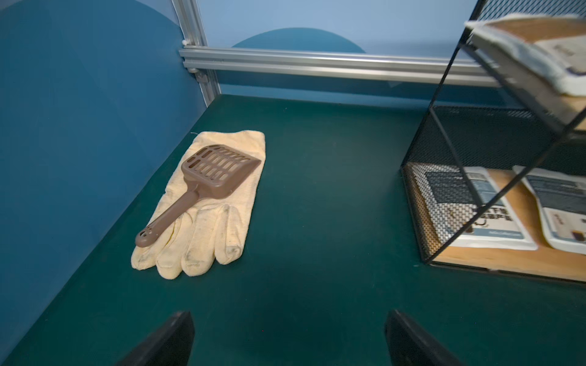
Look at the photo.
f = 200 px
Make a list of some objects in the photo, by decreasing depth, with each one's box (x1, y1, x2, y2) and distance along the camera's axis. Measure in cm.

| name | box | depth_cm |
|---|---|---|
| aluminum profile rail | [179, 45, 498, 87] | 37.5 |
| brown litter scoop | [135, 145, 260, 247] | 28.7 |
| cream fabric glove | [131, 131, 265, 279] | 25.6 |
| white pouch | [411, 163, 538, 250] | 24.3 |

